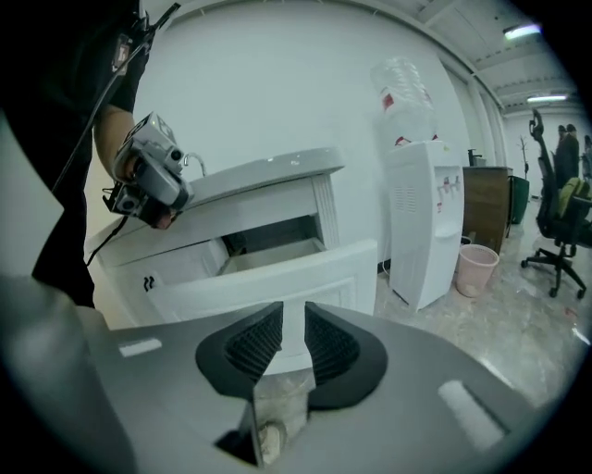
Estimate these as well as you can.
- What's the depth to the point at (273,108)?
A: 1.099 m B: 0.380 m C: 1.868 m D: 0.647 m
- D
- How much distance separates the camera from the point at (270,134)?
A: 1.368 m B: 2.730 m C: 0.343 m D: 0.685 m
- D
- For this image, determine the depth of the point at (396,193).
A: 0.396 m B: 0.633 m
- B
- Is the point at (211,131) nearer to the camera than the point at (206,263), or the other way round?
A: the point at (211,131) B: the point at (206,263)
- B
